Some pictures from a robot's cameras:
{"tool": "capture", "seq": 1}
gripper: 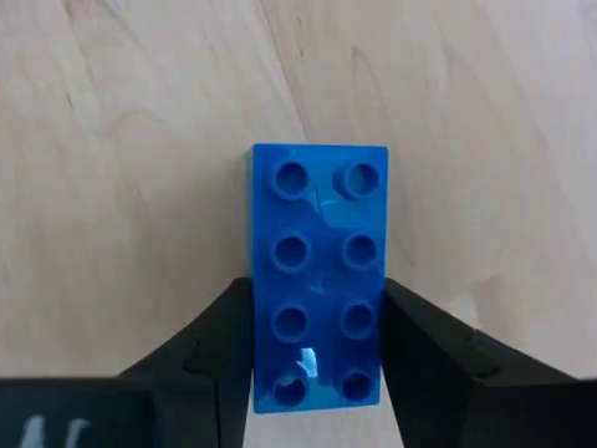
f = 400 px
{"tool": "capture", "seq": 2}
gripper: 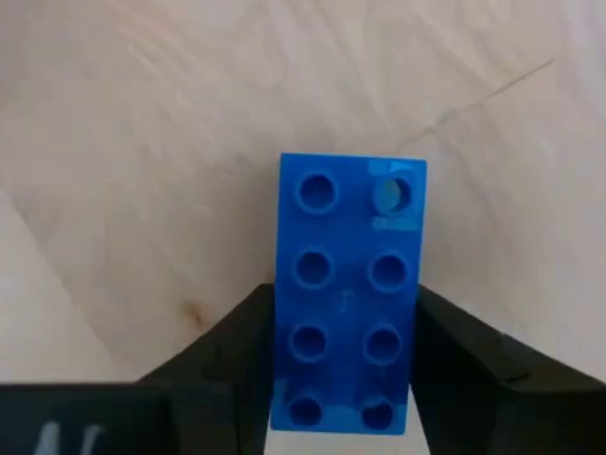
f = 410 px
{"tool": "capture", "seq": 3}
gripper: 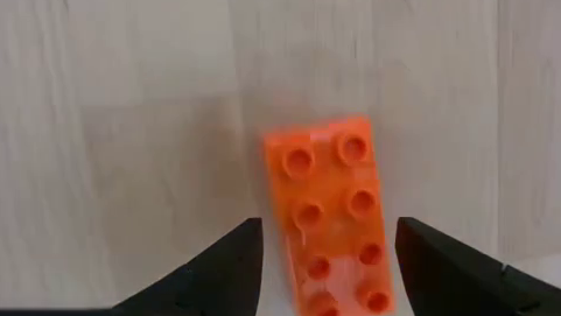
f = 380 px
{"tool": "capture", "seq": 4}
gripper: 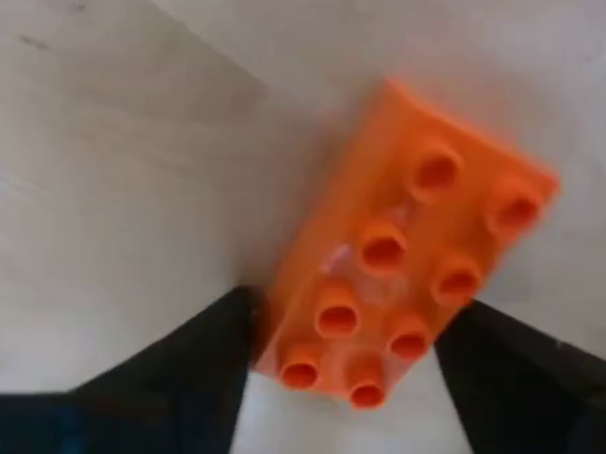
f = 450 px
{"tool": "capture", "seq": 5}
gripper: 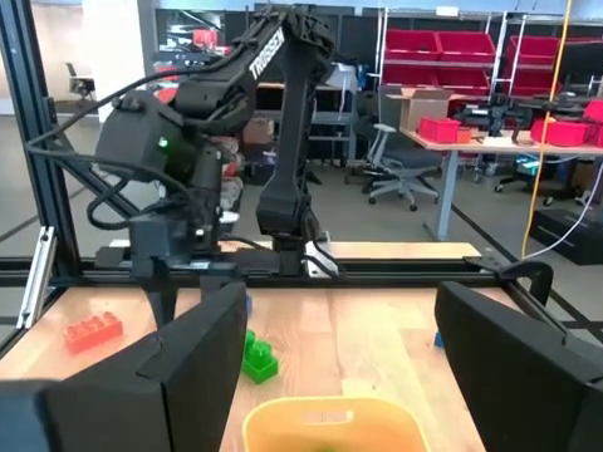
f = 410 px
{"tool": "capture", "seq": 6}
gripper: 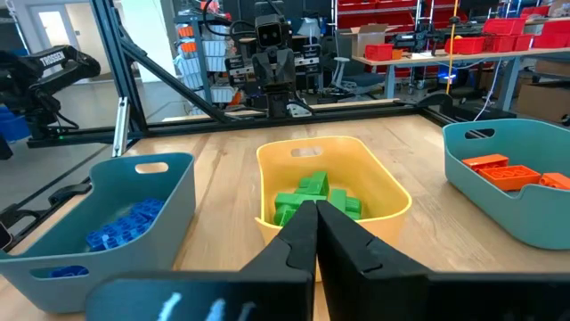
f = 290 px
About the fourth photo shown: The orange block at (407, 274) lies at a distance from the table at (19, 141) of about 83 mm.
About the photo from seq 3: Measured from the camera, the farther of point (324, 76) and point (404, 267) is point (324, 76).
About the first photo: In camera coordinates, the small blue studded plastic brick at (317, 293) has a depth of 95 mm.
